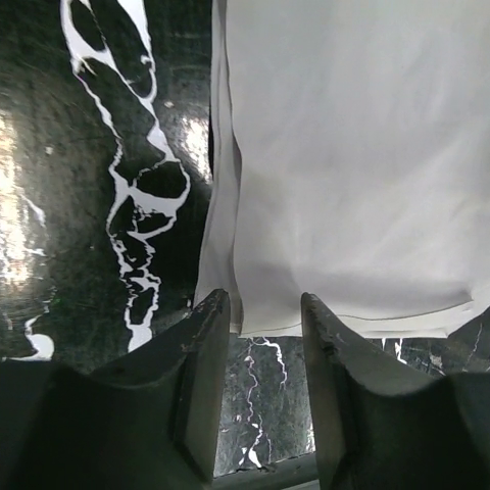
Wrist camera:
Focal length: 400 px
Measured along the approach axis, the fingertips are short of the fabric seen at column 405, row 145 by 2.3 inches.
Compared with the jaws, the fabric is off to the right.
